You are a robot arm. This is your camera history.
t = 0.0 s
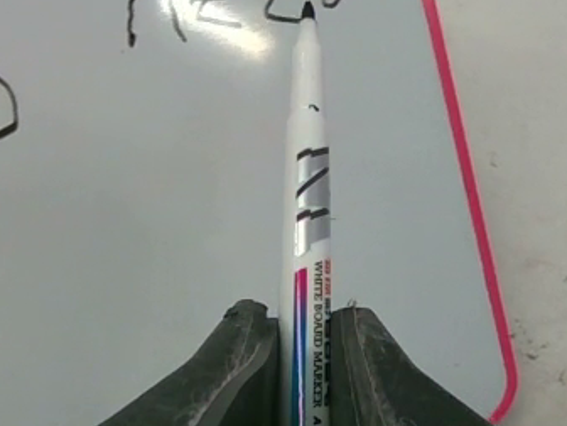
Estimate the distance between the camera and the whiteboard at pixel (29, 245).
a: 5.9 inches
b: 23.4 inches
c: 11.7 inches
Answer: c
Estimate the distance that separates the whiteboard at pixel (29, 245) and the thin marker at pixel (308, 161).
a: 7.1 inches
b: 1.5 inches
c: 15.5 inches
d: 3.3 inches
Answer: a
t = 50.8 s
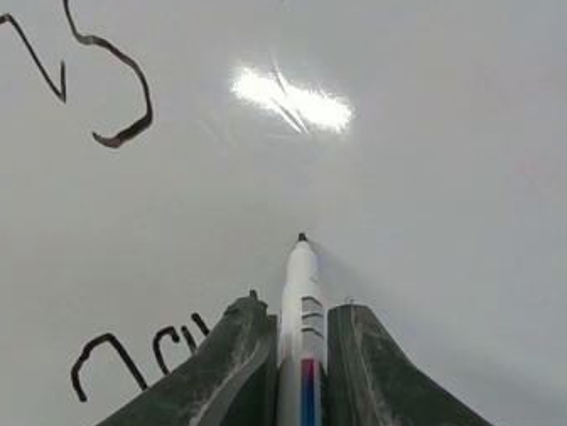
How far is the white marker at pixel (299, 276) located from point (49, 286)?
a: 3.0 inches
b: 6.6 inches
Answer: a
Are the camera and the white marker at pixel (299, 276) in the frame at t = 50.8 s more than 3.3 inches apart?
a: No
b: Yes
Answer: b
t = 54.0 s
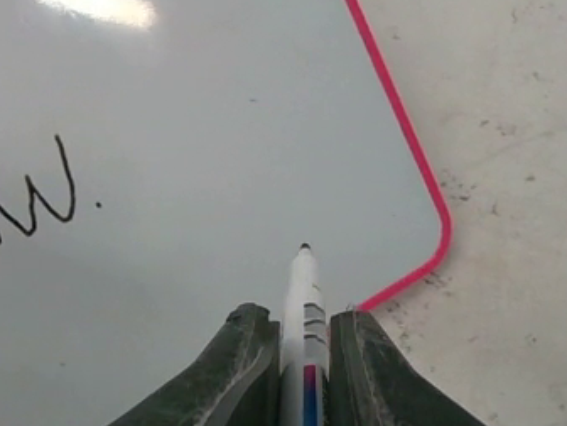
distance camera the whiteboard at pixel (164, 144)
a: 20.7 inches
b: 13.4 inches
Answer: b
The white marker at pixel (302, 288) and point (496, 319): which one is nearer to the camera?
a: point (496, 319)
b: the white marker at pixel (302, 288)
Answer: b
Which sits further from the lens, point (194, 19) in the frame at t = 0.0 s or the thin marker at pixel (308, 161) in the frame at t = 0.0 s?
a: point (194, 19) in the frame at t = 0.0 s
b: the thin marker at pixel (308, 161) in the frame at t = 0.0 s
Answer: a
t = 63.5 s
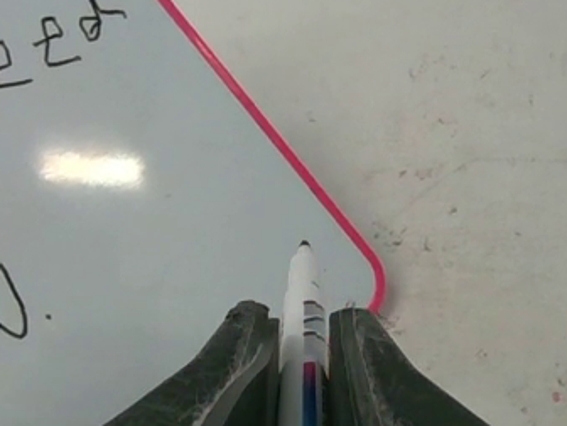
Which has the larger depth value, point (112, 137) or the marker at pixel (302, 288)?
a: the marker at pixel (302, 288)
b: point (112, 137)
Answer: b
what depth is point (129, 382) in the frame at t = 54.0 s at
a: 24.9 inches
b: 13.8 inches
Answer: b
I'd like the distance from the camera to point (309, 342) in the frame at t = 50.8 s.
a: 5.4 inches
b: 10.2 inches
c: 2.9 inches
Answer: a
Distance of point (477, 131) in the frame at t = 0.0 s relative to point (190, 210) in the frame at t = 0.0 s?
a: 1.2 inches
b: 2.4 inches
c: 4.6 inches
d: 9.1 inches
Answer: d
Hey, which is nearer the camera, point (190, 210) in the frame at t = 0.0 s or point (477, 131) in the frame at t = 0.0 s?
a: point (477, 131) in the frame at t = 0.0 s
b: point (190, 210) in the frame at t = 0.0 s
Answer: b
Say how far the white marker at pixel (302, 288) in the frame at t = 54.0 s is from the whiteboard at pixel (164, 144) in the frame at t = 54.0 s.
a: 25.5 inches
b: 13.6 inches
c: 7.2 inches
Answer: c
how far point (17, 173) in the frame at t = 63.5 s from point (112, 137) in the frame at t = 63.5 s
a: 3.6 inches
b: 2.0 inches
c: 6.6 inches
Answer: b
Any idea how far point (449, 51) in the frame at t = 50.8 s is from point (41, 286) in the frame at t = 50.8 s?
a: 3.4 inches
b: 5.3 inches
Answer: b
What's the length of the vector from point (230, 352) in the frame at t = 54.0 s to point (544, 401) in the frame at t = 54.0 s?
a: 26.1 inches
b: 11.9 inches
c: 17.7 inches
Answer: b
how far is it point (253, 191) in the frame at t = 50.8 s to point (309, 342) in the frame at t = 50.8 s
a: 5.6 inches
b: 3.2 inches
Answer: b
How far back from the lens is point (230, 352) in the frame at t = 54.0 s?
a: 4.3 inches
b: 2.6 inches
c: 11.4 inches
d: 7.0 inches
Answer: a
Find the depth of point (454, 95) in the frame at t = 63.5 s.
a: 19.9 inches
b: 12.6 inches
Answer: a
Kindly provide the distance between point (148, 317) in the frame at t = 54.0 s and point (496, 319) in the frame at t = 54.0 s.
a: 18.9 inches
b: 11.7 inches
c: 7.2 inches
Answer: c
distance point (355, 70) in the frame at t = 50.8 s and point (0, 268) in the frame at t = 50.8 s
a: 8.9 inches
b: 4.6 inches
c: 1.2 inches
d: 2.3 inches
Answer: b
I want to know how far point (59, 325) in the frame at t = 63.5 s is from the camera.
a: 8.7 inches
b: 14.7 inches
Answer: b
